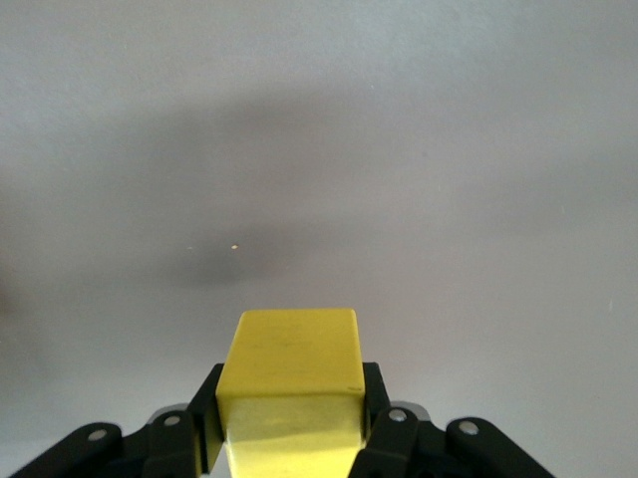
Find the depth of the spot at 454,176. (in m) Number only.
0.352
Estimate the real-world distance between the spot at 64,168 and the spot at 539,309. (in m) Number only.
0.497
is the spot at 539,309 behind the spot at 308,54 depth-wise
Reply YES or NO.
YES
